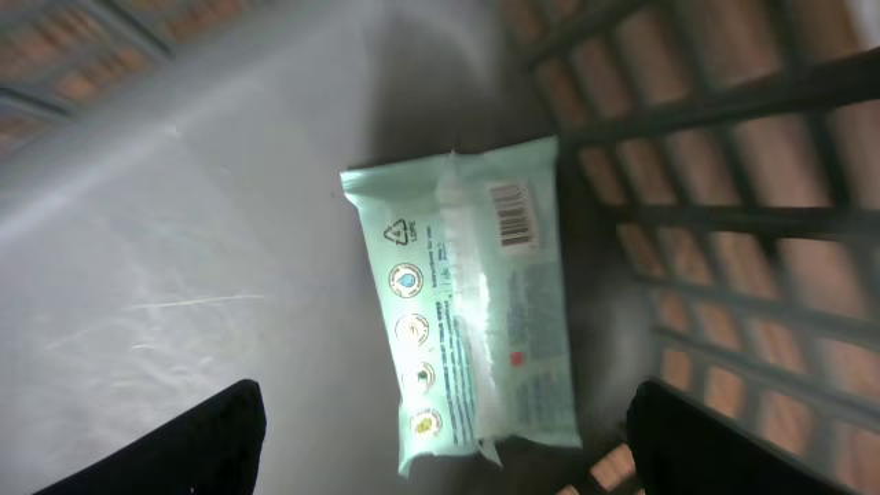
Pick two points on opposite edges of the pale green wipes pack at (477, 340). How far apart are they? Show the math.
Real size ≈ 12.7 cm
Edge pixels: (448, 156), (496, 461)
Size in pixels = √((496 - 448)² + (461 - 156)²) = 309 px
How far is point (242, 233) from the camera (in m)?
0.167
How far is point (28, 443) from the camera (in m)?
0.161
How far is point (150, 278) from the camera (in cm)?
16.2
